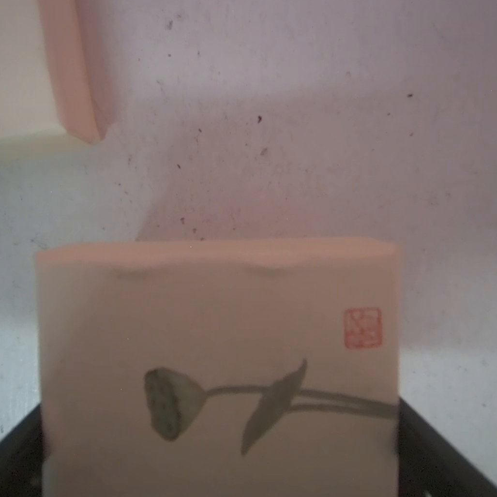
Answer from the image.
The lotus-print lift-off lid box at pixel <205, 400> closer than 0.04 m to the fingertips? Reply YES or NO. YES
